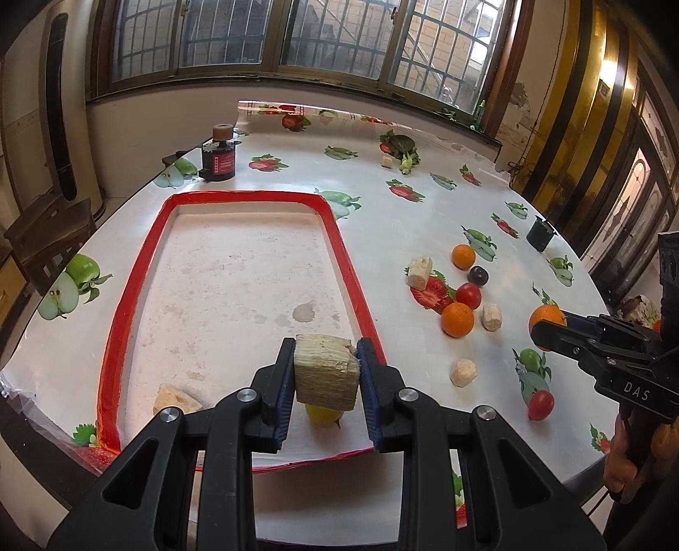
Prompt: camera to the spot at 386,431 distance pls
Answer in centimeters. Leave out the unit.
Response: 6.7

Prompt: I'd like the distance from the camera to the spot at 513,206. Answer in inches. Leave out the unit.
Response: 23.8

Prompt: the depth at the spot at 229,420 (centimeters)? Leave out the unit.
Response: 6.4

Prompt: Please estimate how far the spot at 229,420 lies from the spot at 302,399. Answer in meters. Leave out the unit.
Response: 0.048

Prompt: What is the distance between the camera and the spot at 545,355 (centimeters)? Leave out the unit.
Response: 24.6

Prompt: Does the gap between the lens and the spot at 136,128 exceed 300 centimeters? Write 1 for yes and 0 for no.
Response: 0

